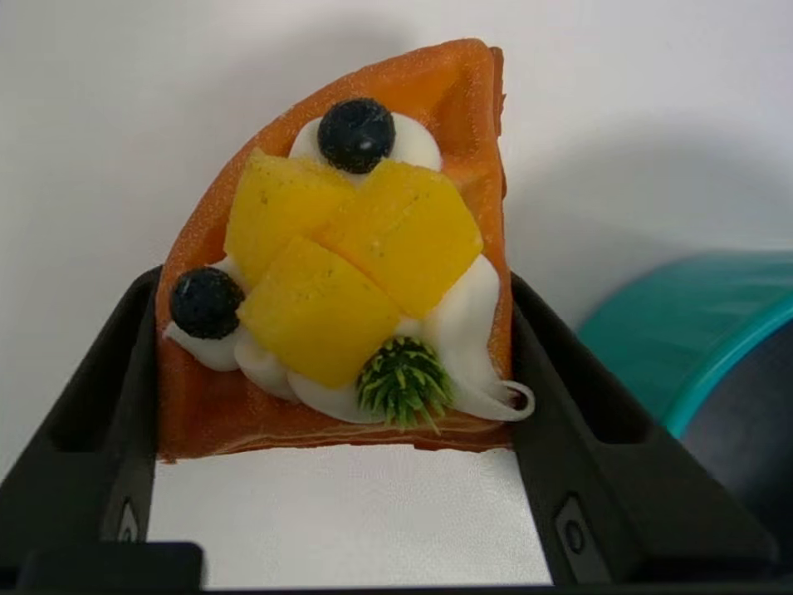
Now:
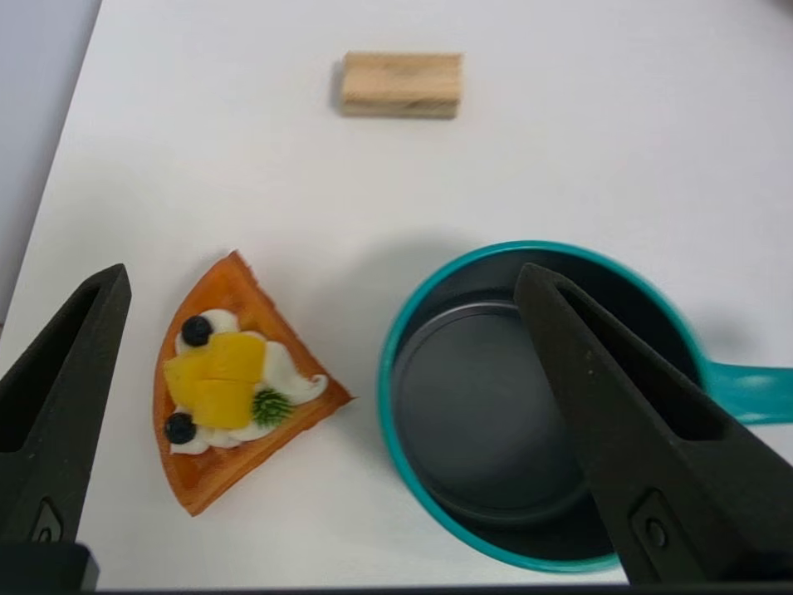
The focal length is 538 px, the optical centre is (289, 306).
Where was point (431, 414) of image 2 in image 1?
hidden
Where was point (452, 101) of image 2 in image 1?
out of view
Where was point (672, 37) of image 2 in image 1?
out of view
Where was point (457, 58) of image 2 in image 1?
out of view
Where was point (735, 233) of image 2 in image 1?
out of view
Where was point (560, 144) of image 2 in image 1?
out of view
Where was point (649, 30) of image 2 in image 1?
out of view
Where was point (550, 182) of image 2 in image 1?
out of view
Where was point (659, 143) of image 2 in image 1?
out of view
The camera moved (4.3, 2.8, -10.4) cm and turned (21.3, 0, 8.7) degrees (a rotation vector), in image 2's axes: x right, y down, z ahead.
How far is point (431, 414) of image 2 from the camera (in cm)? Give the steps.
In image 1: hidden, so can't triangulate
Depth ≈ 24.2 cm
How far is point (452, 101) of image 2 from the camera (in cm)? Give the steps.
In image 1: out of view, so can't triangulate
Depth ≈ 27.0 cm
